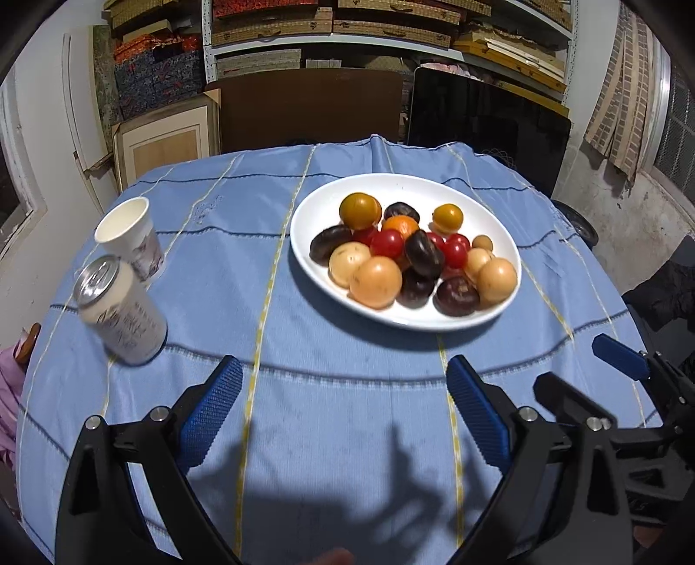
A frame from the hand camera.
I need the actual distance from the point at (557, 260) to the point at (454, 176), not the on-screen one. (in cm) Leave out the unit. 24
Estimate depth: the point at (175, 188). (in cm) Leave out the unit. 40
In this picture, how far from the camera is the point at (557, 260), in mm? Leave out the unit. 273
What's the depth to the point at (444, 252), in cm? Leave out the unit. 25
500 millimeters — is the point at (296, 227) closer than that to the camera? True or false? true
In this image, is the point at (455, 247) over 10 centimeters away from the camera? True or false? true
